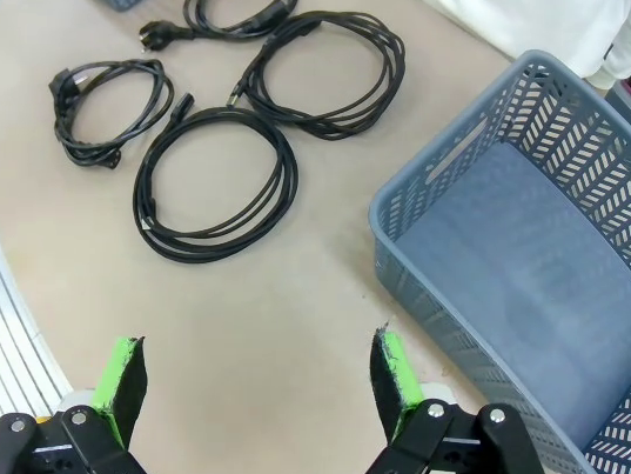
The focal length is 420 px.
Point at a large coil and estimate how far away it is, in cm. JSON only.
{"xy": [216, 180], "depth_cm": 42.6}
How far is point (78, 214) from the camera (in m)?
0.445
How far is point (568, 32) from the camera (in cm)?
35.4
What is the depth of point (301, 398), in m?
0.343
